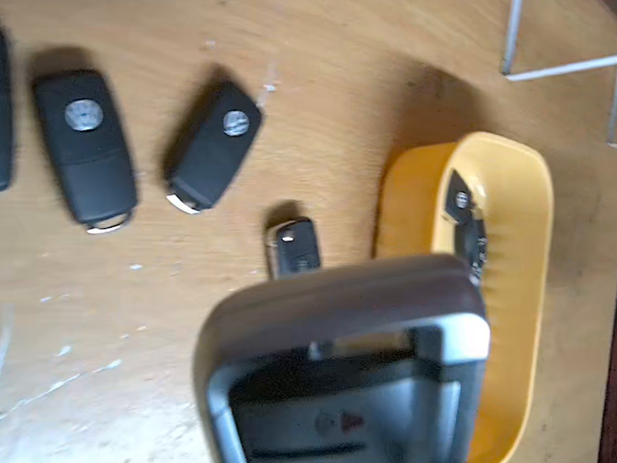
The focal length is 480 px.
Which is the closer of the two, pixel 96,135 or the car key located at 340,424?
the car key located at 340,424
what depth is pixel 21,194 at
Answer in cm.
22 cm
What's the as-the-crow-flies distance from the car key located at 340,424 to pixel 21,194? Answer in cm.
20 cm
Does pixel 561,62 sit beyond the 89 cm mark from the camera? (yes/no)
no
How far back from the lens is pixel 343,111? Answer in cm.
34 cm
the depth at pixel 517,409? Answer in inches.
16 in
